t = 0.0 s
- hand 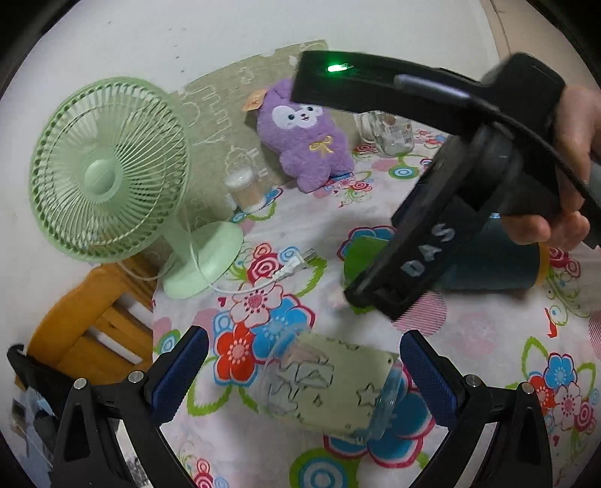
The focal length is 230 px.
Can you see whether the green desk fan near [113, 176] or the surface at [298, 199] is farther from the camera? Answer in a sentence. In this photo, of the green desk fan near [113, 176] and the surface at [298, 199], the more distant one is the surface at [298, 199].
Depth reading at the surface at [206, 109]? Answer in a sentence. Relative to the camera, the surface at [206, 109] sits at a depth of 33.1 centimeters.
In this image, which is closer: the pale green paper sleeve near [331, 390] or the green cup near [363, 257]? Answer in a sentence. Out of the pale green paper sleeve near [331, 390] and the green cup near [363, 257], closest to the camera is the pale green paper sleeve.
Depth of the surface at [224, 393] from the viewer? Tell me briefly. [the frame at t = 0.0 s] The depth at the surface at [224, 393] is 19.1 centimeters.
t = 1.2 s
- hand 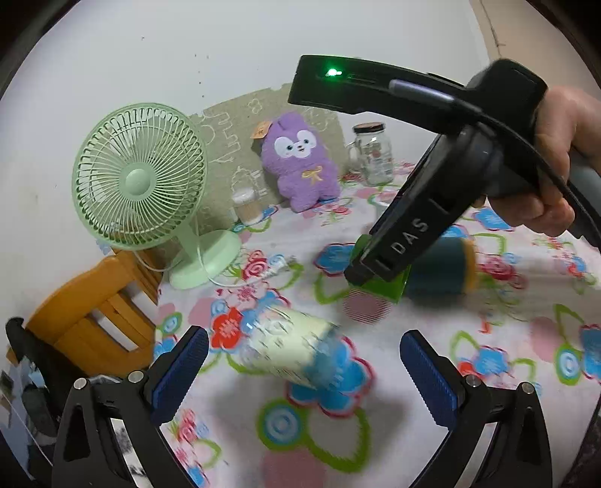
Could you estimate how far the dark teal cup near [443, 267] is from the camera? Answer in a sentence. The dark teal cup near [443, 267] is at a depth of 20.8 centimeters.
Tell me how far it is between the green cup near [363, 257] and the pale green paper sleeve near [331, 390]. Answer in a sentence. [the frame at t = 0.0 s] The distance separating the green cup near [363, 257] and the pale green paper sleeve near [331, 390] is roughly 11.7 centimeters.
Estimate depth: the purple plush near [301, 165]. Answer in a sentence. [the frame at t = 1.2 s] In camera coordinates, the purple plush near [301, 165] has a depth of 44.5 centimeters.
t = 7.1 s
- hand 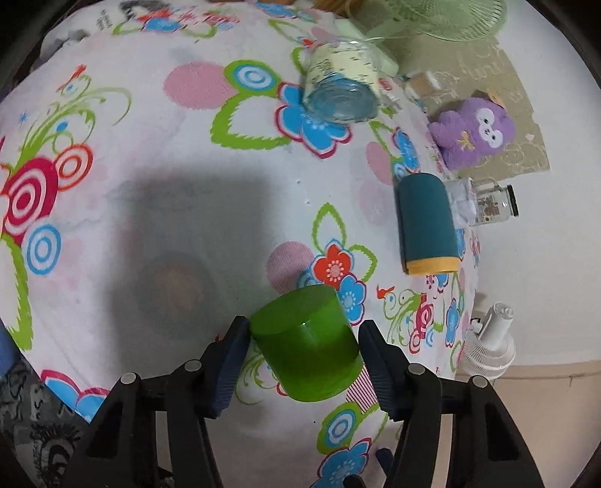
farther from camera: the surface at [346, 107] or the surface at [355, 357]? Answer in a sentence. For the surface at [346, 107] versus the surface at [355, 357], the deeper object is the surface at [346, 107].
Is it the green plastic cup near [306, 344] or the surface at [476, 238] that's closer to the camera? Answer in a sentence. Between the surface at [476, 238] and the green plastic cup near [306, 344], the nearer to the camera turns out to be the green plastic cup near [306, 344].
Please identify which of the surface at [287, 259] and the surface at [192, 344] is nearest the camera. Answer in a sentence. Looking at the surface at [287, 259] and the surface at [192, 344], what sits nearer the lens is the surface at [192, 344].
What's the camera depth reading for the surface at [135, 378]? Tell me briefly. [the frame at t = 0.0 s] The depth of the surface at [135, 378] is 6.2 centimeters.
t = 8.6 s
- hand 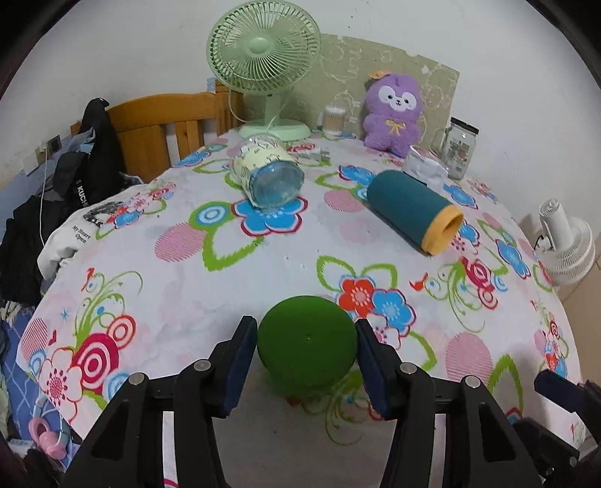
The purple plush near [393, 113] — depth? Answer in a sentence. The camera is separated from the purple plush near [393, 113] by 40.9 centimeters.
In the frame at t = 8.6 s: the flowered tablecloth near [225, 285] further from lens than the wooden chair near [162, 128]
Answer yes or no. No.
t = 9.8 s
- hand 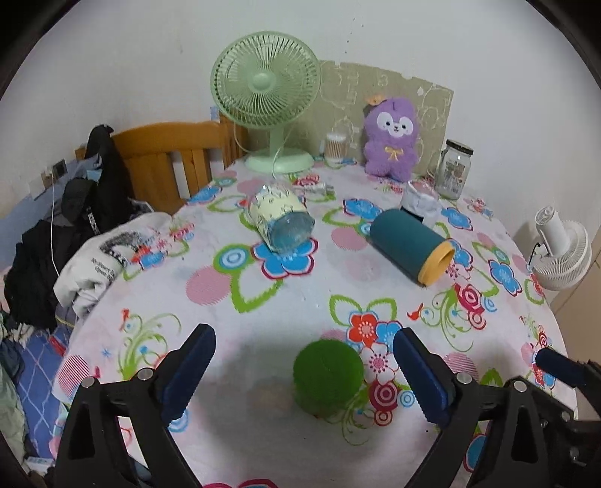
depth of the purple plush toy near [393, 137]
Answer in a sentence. The purple plush toy near [393, 137] is at a depth of 45.7 centimeters.
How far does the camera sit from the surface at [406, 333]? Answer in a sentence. The surface at [406, 333] has a depth from the camera of 10.2 centimeters.
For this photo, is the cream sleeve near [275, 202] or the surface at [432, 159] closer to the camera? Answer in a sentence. Comparing how far the cream sleeve near [275, 202] and the surface at [432, 159] are from the camera, the nearer is the cream sleeve near [275, 202].
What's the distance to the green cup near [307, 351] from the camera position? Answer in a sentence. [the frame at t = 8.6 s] The green cup near [307, 351] is at a depth of 10.3 centimeters.
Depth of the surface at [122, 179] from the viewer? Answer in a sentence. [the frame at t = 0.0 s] The surface at [122, 179] has a depth from the camera of 16.8 centimeters.
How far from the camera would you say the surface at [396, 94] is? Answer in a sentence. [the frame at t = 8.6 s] From the lens, the surface at [396, 94] is about 39.4 centimeters away.
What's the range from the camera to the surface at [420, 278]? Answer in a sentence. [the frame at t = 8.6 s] The camera sees the surface at [420, 278] at a depth of 20.3 centimeters.
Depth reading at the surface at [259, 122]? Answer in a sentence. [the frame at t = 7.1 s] By my estimate, the surface at [259, 122] is 14.9 centimeters from the camera.
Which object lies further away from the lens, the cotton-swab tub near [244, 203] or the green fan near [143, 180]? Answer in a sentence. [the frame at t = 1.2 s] Comparing the green fan near [143, 180] and the cotton-swab tub near [244, 203], the more distant object is the cotton-swab tub.
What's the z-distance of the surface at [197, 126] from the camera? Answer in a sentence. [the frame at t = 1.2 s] The camera is separated from the surface at [197, 126] by 39.9 centimeters.
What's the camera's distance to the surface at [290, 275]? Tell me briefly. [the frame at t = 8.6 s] The surface at [290, 275] sits 19.4 centimeters from the camera.
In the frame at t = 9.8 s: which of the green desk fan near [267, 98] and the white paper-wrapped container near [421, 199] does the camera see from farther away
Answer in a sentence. Between the white paper-wrapped container near [421, 199] and the green desk fan near [267, 98], the one that lies farther from the camera is the green desk fan.
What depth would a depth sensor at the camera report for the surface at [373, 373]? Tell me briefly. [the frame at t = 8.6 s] The depth of the surface at [373, 373] is 8.1 centimeters.
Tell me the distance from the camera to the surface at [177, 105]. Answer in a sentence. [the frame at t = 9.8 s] The picture puts the surface at [177, 105] at a depth of 54.0 centimeters.
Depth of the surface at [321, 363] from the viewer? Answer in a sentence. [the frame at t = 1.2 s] The picture puts the surface at [321, 363] at a depth of 18.1 centimeters.
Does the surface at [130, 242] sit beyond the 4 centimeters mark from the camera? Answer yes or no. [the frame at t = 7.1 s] Yes.
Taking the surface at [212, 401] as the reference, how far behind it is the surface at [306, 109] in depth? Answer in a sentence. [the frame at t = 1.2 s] Relative to the surface at [212, 401], the surface at [306, 109] is further back by 26.6 centimeters.
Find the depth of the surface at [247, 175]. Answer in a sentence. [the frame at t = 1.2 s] The range from the camera to the surface at [247, 175] is 50.4 centimeters.
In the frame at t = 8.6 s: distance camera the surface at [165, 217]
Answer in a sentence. The range from the camera to the surface at [165, 217] is 23.7 centimeters.
